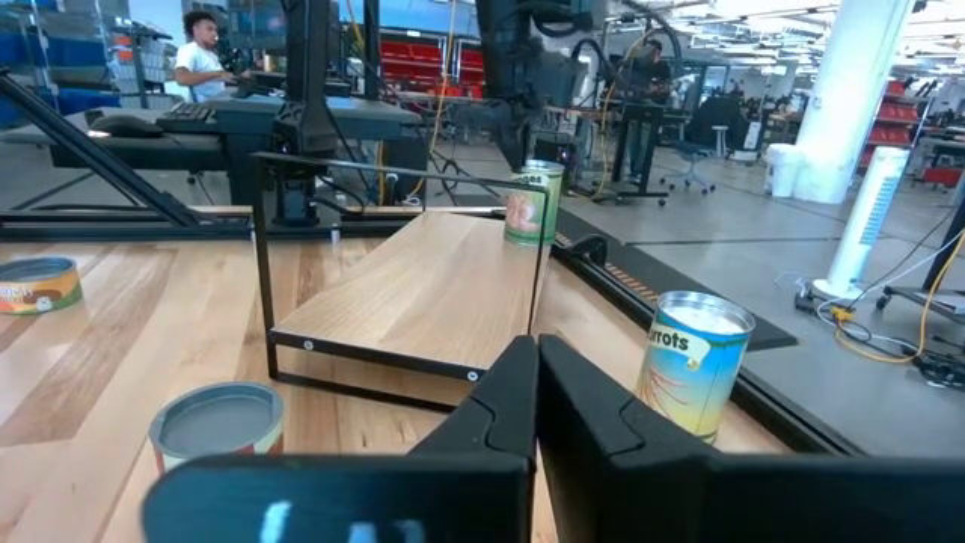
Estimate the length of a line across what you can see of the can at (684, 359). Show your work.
Physical span ≈ 6.1 cm
Edge pixels: (649, 347), (734, 377)
Span in the image = √((734 - 649)² + (377 - 347)²) = 90 px
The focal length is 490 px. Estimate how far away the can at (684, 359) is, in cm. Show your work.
Distance from the camera = focal length · physical span / span in the image = 490 · 6.1 / 90 = 33.2 cm
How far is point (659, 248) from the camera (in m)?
3.520
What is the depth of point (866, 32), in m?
3.795
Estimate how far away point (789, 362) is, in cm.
232.0
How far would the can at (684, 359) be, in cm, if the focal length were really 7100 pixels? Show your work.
Distance from the camera = focal length · physical span / span in the image = 7100 · 6.1 / 90 = 481.2 cm
